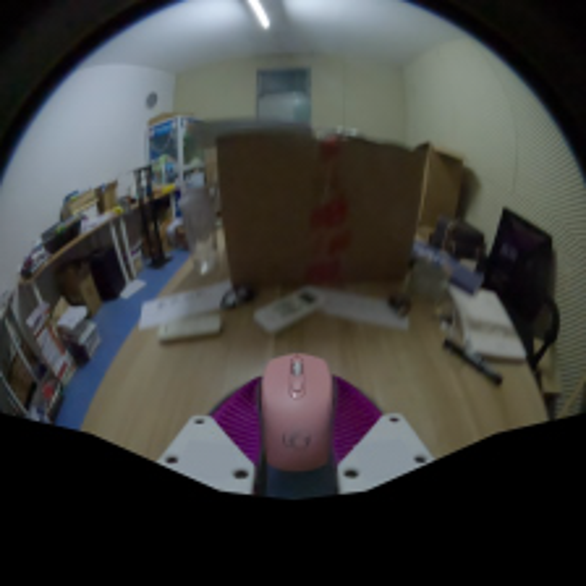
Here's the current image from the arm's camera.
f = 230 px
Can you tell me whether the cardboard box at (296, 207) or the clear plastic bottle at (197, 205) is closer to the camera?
cardboard box
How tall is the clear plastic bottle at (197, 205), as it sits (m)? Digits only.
0.212
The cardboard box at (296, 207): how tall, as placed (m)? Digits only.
0.302
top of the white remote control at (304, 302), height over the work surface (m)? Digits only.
0.016
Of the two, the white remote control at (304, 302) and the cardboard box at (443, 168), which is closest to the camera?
white remote control
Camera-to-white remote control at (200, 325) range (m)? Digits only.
0.370
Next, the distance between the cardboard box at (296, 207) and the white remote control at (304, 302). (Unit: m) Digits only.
0.175
